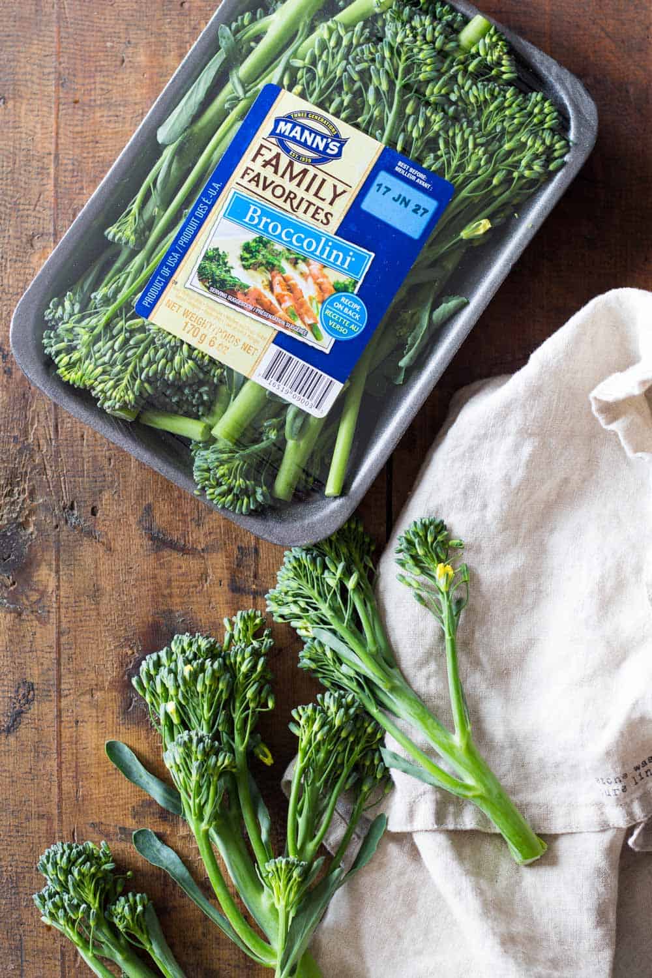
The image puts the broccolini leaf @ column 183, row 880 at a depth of 52 centimeters.
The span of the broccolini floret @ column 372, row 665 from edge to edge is 7 centimeters.
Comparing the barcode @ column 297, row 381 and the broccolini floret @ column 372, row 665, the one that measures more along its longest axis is the broccolini floret.
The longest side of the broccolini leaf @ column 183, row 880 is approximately 8 centimeters.
